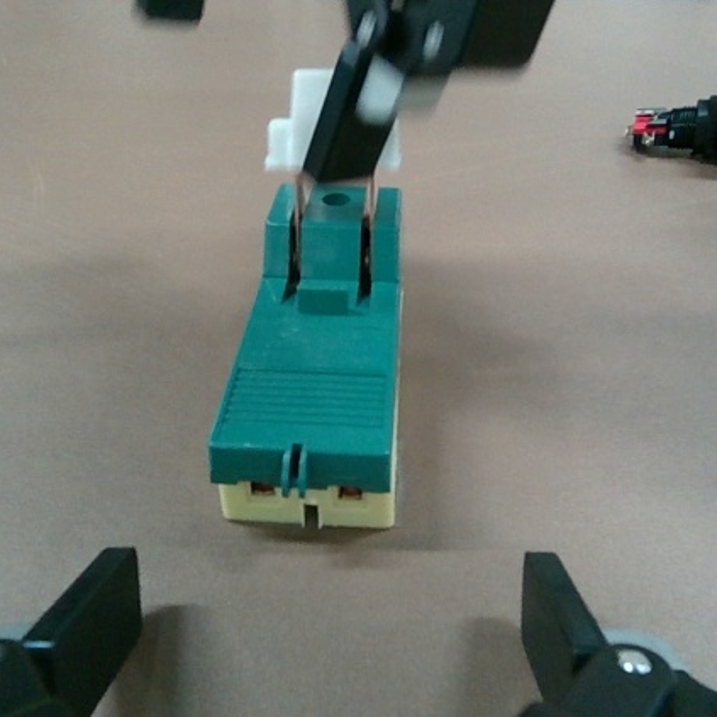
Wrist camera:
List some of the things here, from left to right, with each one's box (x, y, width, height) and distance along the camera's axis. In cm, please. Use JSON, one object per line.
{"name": "green electrical connector", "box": [210, 185, 192, 342], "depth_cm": 15.6}
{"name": "white plastic part", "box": [219, 483, 176, 46], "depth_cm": 16.4}
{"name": "white plastic part", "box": [266, 69, 134, 102], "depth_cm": 20.7}

